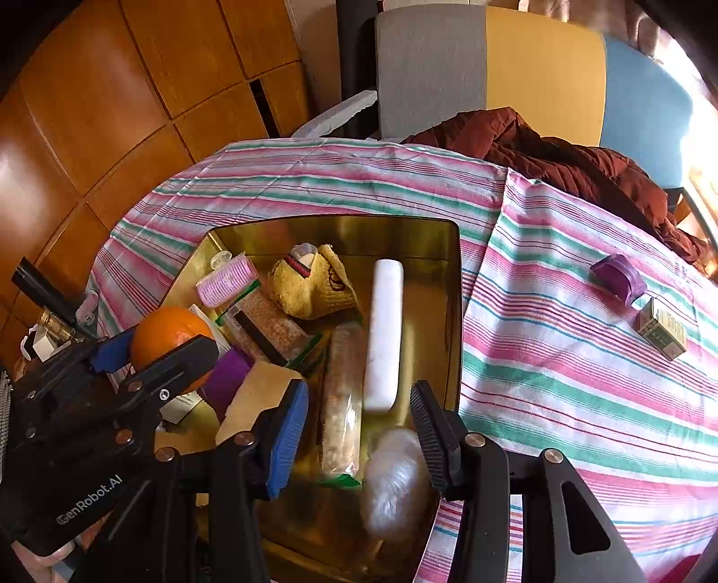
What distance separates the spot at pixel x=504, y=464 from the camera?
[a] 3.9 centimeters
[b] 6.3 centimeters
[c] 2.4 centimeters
[b] 6.3 centimeters
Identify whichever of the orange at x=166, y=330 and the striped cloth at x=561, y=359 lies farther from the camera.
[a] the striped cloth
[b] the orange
[a] the striped cloth
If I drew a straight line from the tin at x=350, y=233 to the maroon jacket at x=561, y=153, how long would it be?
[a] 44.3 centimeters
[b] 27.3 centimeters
[a] 44.3 centimeters
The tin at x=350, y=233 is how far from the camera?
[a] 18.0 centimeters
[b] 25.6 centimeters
[b] 25.6 centimeters
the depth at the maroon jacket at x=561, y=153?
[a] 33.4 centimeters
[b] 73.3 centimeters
[a] 33.4 centimeters
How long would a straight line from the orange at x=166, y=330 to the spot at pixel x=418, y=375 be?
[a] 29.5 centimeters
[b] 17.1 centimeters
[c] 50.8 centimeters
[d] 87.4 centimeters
[b] 17.1 centimeters
